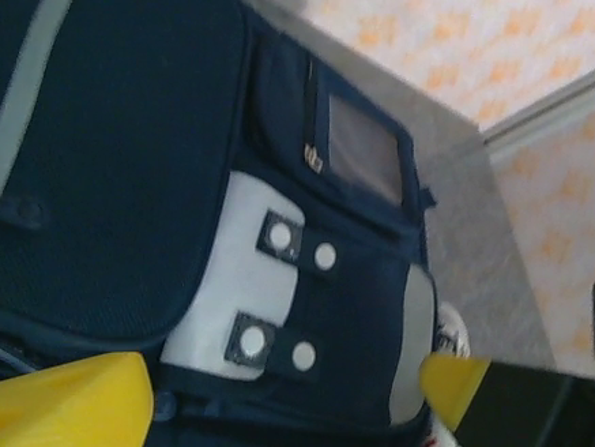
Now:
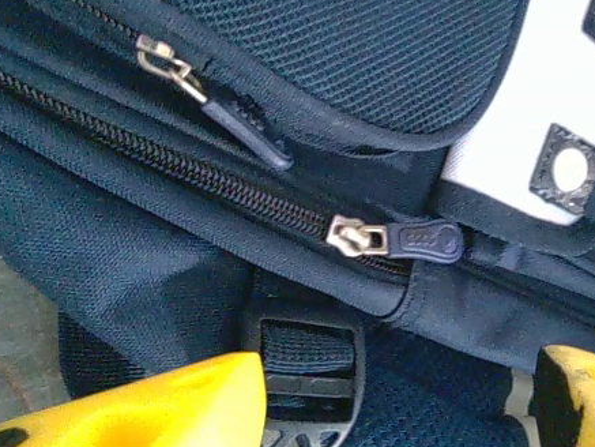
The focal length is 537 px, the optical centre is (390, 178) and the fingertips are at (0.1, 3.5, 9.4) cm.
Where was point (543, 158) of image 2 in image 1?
[233, 336]
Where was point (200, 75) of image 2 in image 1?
out of view
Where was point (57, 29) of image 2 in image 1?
out of view
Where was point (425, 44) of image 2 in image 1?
[141, 281]
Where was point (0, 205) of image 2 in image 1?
out of view
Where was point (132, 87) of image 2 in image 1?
out of view
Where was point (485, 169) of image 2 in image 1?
[190, 351]
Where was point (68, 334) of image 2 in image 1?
out of view
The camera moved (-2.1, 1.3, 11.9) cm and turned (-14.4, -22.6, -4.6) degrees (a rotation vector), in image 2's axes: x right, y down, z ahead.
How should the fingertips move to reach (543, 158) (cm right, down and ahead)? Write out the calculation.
Same point in image 1: (233, 336)
Lens distortion: small
Without the rotation = (233, 336) rotated by (14.4, 22.6, 4.6) degrees = (446, 188)
Shift in x = 446 - 543 = -97 px
Pixels from centre = 446 - 390 = 56 px
Depth = (focal length * move right - pixels from centre * move ahead) / shift = (537 * (-2.1) - 56 * 11.9) / (-97) = (-1127.7 - 666.4) / (-97) = -1794.1 / (-97) = 18.5 cm
Right of the camera = (x - centre x) * depth / focal length = (543 - 390) * 18.5 / 537 = 5.3 cm
Down from the camera = (y - centre y) * depth / focal length = (158 - 178) * 18.5 / 537 = -0.7 cm
Offset = (right, down, depth) - fingertips = (5.3, -0.7, 18.5) - (0.1, 3.5, 9.4) = (5.2, -4.2, 9.1) cm
Between the fingers? no
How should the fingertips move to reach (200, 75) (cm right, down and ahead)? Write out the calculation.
Same point in image 1: out of view, so can't triangulate
Depth by eye ≈ 11.8 cm
Right of the camera = (x - centre x) * depth / focal length = (200 - 390) * 11.8 / 537 = -4.2 cm
Down from the camera = (y - centre y) * depth / focal length = (75 - 178) * 11.8 / 537 = -2.3 cm
Offset = (right, down, depth) - fingertips = (-4.2, -2.3, 11.8) - (0.1, 3.5, 9.4) = (-4.3, -5.8, 2.4) cm
Between the fingers? no
